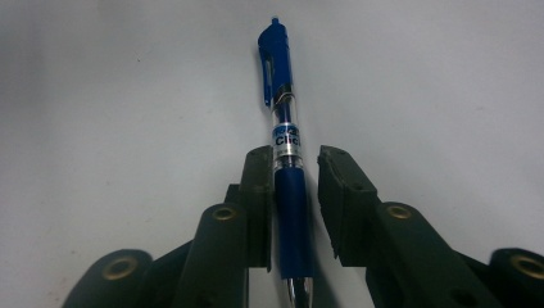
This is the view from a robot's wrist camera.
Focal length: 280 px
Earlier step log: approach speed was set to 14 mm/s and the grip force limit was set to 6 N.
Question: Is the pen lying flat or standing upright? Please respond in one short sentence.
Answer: The pen is lying flat on the surface.

Question: Depth check: is the surface at column 69, row 23 in front of the surface at column 484, row 261 from the camera's point of view? Answer yes or no.
Answer: no

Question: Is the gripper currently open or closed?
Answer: Open

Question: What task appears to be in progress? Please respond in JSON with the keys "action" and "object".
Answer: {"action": "grasp", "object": "pen"}

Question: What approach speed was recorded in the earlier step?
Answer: 14 mm/s

